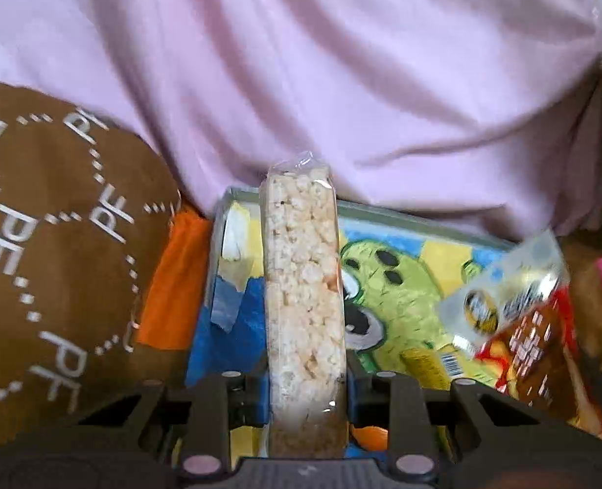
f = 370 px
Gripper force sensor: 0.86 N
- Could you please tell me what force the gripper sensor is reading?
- 0.86 N
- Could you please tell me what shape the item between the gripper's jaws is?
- It is a long, narrow rectangular bar.
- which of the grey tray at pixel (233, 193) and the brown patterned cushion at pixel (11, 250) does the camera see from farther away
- The grey tray.
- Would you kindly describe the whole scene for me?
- A black gripper is holding a pale, lumpy bar in a clear wrapper above a box with a colourful cartoon picture inside it. Some shiny packets lie on the right, and a brown fabric item with white lettering and dashed lines is on the left. Pink cloth is draped across the back.
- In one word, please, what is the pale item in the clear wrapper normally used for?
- Eating
